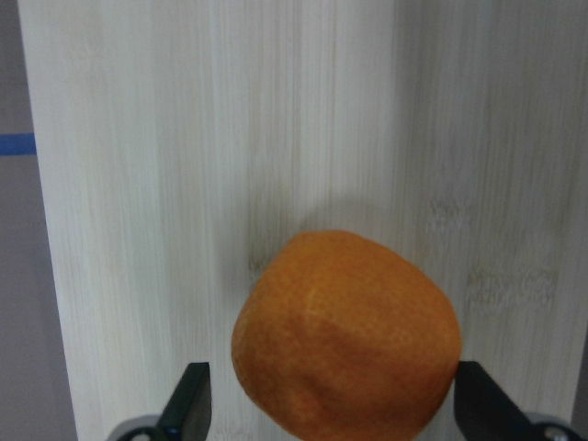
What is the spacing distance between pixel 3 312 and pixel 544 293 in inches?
9.64

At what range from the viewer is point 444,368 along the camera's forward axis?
12.7 centimetres

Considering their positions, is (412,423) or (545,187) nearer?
(412,423)

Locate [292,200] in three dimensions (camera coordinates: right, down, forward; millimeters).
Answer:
(-2, -9, 172)

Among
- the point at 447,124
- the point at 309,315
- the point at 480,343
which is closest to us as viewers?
the point at 309,315

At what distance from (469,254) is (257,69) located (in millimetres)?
112

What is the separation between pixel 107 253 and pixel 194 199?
0.046m

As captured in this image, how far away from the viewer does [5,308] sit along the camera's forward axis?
0.202 m

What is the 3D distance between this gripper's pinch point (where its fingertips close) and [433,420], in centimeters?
6.7

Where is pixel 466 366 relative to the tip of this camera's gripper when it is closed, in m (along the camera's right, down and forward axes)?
(0.043, -0.010, -0.021)

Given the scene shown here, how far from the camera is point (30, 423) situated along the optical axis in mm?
217

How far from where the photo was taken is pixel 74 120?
0.170 metres

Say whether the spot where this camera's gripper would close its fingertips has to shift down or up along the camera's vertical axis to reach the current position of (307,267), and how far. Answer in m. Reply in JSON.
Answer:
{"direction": "up", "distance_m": 0.044}

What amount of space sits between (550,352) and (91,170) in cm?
20.9

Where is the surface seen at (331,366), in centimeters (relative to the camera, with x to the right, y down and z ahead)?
(1.0, 4.1, 12.1)

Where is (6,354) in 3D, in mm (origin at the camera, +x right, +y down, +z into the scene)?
(-142, 65, 208)

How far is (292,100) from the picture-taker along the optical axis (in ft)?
0.535

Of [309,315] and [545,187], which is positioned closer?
[309,315]

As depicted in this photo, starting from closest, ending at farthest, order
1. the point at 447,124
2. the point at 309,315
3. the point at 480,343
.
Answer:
1. the point at 309,315
2. the point at 447,124
3. the point at 480,343

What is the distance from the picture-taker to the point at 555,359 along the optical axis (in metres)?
0.184

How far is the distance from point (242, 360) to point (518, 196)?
0.123 meters

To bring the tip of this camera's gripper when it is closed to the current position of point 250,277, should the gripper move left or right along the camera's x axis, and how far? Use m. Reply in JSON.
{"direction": "left", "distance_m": 0.032}

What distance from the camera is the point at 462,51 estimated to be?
0.157 meters

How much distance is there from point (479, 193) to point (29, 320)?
0.690 feet

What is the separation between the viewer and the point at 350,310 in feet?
0.396

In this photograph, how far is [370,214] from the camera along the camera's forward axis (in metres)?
0.172

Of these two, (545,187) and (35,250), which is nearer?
(545,187)
